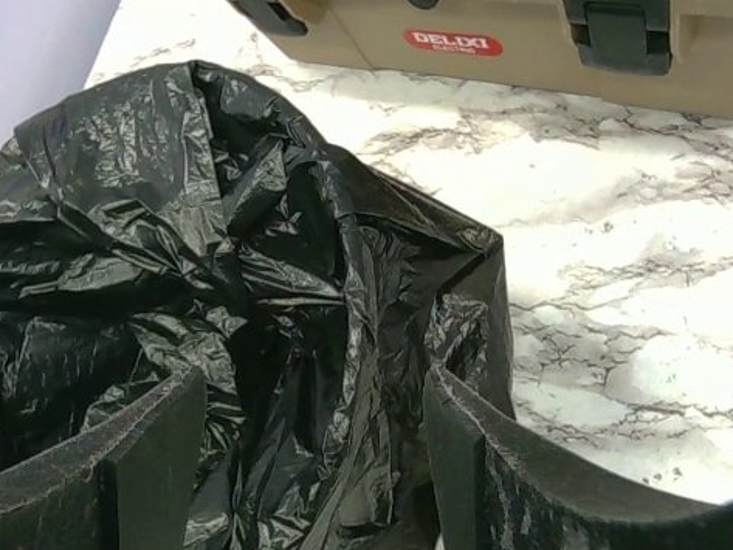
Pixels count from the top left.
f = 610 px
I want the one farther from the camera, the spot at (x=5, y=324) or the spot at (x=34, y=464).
The spot at (x=5, y=324)

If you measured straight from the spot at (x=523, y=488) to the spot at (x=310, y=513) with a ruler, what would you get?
About 114 mm

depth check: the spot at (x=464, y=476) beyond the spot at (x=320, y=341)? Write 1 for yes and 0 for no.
0

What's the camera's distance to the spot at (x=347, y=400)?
About 177 mm

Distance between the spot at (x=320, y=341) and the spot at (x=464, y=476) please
About 116 mm

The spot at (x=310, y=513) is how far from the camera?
About 176 mm

